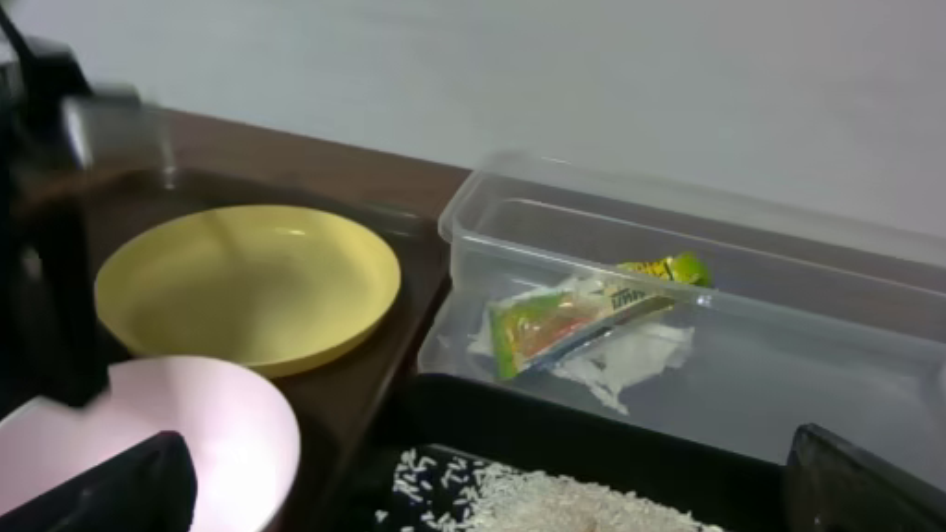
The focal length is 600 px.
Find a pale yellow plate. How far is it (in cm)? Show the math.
Position in the image: (254, 285)
Opposite edges: (107, 261), (386, 309)
Span in pixels = √((386 − 107)² + (309 − 261)²) = 283 px
True span ≈ 18.3 cm
Depth = focal length × true span / span in pixels = 600 × 18.3 / 283 = 38.8 cm
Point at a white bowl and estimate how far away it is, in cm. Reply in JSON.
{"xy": [206, 398], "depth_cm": 27.0}
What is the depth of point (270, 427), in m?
0.26
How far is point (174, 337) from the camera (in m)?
0.35
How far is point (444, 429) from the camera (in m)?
0.30
